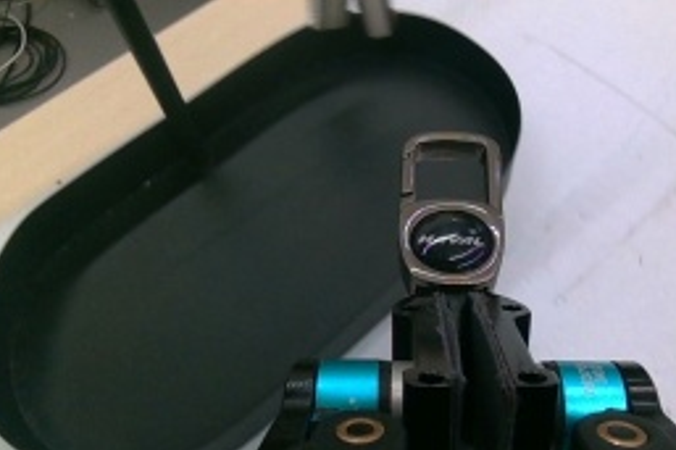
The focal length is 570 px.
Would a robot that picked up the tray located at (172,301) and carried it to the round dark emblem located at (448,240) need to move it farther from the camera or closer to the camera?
closer

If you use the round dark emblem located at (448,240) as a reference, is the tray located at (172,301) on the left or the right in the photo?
left

